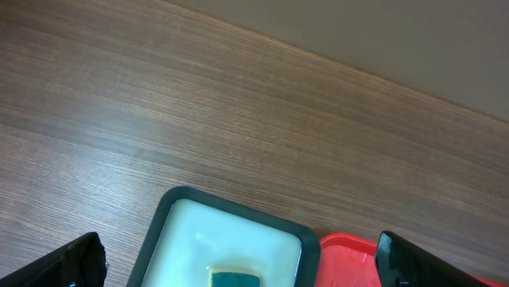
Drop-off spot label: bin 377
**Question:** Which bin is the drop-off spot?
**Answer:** The drop-off spot is bin 377.

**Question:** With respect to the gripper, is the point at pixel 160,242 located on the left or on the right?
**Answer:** left

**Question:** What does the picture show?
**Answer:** A wood-grain surface with a black-rimmed white tray holding a dark teal object, part of something red beside it, and dark gripper fingers at the lower corners.

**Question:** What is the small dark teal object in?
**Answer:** The small dark teal object is in the white tray with the black rim.

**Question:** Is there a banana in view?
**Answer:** No, there isn't.

